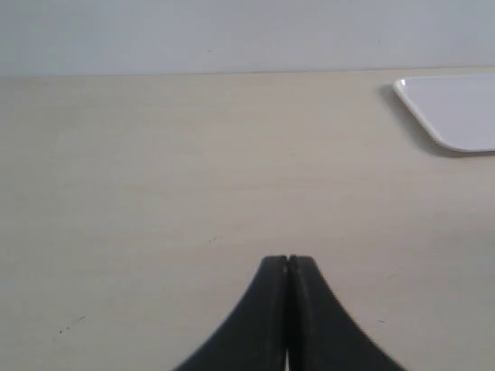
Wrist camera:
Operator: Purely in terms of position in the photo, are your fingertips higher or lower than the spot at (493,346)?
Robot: Higher
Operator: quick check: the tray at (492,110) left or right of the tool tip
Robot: Right
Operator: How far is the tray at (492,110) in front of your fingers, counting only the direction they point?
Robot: 0.371 m
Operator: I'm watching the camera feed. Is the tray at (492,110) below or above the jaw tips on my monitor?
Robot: Above
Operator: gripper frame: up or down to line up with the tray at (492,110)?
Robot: Down
